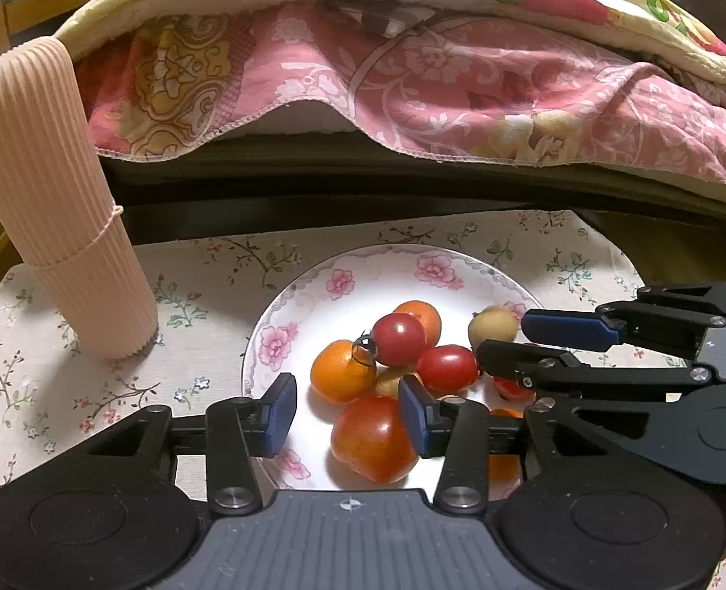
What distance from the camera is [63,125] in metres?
0.107

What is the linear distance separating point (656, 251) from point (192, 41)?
17.60 inches

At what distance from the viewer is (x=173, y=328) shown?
0.759 ft

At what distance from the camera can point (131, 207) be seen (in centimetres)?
22.5

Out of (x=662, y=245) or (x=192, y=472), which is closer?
(x=192, y=472)

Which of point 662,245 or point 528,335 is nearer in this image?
point 528,335

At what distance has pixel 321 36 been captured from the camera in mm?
180

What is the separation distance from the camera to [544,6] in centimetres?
19.4

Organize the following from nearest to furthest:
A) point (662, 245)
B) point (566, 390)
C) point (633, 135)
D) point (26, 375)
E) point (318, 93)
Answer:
point (566, 390) → point (318, 93) → point (26, 375) → point (633, 135) → point (662, 245)

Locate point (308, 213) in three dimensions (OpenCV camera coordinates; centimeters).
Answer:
(-3.7, -5.5, 25.4)

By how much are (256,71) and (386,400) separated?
17.8 cm

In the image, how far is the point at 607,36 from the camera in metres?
0.225

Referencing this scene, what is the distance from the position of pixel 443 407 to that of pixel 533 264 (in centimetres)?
21.2

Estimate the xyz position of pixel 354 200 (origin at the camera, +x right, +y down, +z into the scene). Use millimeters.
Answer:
(-5, -63, 252)

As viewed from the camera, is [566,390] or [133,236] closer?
[566,390]

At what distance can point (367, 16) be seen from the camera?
17.7cm

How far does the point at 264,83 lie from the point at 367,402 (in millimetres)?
165

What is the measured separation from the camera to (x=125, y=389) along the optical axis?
0.199m

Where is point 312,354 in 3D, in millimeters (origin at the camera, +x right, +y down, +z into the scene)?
(-29, 34, 217)

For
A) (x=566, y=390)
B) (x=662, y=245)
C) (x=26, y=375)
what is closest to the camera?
(x=566, y=390)

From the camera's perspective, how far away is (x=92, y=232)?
14.4 cm

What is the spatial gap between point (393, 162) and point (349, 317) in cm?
10.7

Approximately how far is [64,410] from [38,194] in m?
0.144
